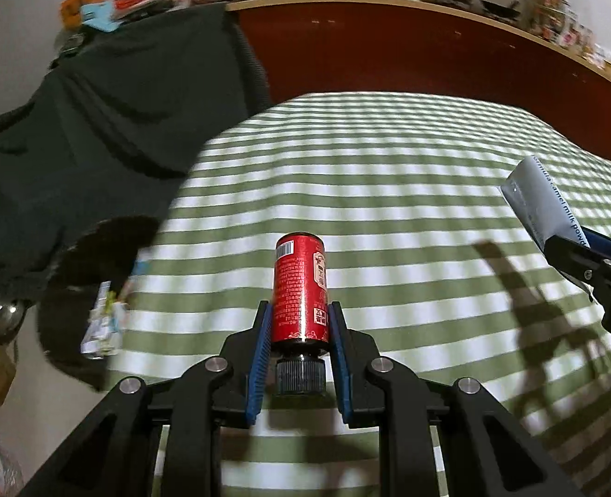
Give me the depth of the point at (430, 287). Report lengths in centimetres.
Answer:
~16.4 centimeters.
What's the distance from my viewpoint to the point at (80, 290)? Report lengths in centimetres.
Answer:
~30.3 centimeters.
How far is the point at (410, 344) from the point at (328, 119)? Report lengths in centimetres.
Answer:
~30.6 centimeters.
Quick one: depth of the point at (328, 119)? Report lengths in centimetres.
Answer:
~35.1 centimeters.
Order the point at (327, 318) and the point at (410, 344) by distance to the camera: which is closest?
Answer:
The point at (327, 318).
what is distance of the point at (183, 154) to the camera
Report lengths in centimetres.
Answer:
~124.0 centimeters.
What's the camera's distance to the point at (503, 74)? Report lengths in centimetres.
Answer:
~110.3 centimeters.
